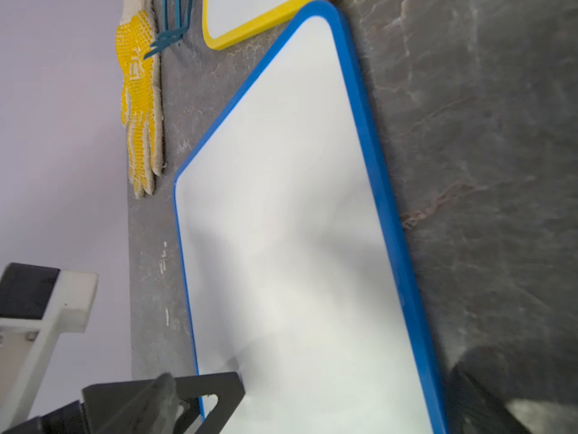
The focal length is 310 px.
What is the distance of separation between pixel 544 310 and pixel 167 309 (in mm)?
293

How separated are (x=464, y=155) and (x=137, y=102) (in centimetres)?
34.0

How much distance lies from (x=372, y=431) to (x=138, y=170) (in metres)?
0.319

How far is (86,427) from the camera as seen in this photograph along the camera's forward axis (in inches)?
6.06

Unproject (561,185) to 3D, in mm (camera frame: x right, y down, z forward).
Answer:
(66, -7, 70)

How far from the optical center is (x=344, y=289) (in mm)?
125

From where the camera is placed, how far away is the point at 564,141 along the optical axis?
0.069m

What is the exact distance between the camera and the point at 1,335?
7.34 inches

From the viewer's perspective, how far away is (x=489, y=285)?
3.27 inches

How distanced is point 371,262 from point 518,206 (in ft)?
0.164

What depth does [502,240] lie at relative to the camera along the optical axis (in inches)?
3.16

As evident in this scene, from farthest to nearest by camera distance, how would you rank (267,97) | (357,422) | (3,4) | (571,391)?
(3,4)
(267,97)
(357,422)
(571,391)

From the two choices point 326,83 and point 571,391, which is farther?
point 326,83

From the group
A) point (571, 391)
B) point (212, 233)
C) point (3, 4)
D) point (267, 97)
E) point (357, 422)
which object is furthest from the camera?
point (3, 4)

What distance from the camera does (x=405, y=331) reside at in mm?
104

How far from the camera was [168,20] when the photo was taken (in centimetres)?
26.8

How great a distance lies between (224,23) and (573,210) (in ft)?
0.630

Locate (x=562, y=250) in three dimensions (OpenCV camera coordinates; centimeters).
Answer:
(6.6, 0.7, 7.0)

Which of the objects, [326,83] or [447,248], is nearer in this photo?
[447,248]

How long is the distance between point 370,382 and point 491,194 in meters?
0.077

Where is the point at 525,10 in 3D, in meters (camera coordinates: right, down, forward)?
(0.060, -0.049, 0.074)

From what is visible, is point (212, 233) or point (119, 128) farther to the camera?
point (119, 128)

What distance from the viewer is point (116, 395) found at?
0.535 feet
